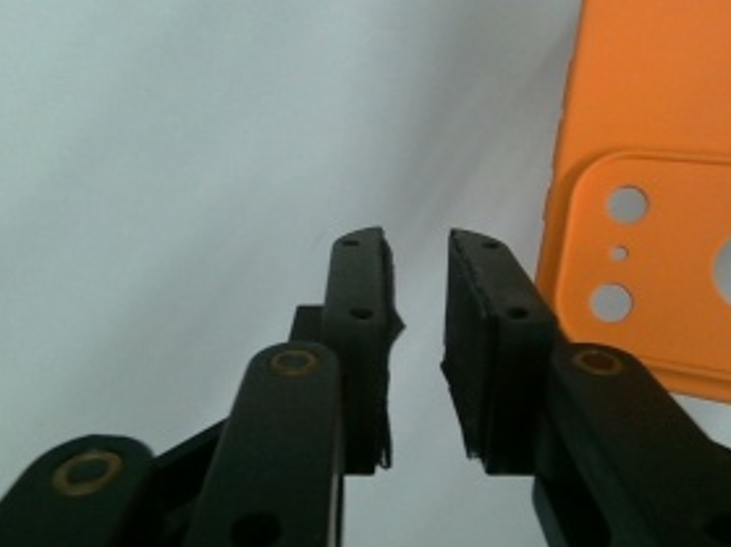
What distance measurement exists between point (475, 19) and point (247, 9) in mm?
80

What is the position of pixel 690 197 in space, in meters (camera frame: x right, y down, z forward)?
(0.063, -0.015, 0.108)

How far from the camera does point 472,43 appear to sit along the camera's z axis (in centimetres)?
20.4

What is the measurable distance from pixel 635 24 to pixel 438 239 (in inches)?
3.85

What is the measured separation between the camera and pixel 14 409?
0.179m

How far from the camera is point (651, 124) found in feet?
0.369

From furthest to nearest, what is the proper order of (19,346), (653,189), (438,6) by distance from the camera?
1. (438,6)
2. (19,346)
3. (653,189)

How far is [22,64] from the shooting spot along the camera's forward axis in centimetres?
18.4

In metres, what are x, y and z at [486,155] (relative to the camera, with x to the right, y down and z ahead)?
(0.043, -0.042, 0.203)

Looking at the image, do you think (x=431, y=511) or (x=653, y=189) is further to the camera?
(x=431, y=511)

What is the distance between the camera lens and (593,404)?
0.067 metres

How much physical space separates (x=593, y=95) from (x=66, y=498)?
4.51 inches

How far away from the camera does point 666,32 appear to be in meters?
0.113

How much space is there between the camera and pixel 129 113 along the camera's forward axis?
0.188m

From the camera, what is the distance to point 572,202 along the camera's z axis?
0.375ft

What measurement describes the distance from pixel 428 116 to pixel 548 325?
0.449 ft

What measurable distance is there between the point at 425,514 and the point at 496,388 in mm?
131

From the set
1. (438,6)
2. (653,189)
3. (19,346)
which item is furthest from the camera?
(438,6)

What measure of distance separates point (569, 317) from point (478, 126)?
0.111 m

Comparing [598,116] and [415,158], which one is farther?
[415,158]

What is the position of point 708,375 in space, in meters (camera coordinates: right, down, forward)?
(0.064, 0.019, 0.103)

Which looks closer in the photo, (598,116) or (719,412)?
(598,116)

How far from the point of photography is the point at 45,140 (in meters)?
0.184
